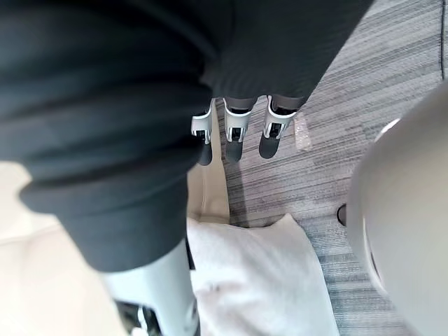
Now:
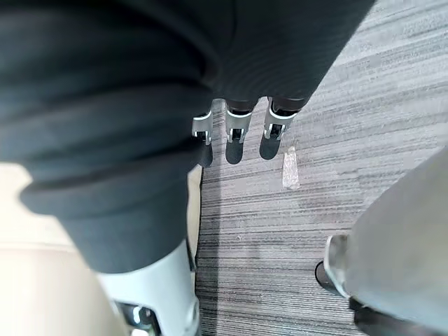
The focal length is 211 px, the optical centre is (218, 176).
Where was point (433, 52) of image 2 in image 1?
[416, 11]
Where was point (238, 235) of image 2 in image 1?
[262, 198]
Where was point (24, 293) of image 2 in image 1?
hidden
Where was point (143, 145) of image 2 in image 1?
on the gripper
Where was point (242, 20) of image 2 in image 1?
on the gripper
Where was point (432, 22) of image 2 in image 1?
out of view
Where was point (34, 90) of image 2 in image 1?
on the gripper
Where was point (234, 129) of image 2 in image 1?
on the gripper
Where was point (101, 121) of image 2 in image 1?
on the gripper
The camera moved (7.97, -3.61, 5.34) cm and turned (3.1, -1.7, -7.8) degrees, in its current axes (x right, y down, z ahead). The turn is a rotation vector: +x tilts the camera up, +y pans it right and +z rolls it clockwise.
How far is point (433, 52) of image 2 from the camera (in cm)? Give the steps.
Match in image 1: (416, 11)
Lens distortion: too large to triangulate
Depth ≈ 45.8 cm
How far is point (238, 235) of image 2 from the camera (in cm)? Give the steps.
Match in image 1: (262, 198)
Lens distortion: small
Without the rotation = (262, 198) rotated by (-3.1, 1.7, 7.8) degrees = (265, 216)
Disparity in x = 265 − 238 = 27 px
Pixels from centre = 265 − 218 = 47 px
Depth = (focal length × move right − pixels from centre × move ahead) ÷ disparity = (211 × 7.97 − 47 × 5.34) ÷ 27 = (1681.67 − 250.98) ÷ 27 = 1430.69 ÷ 27 = 53.0 cm
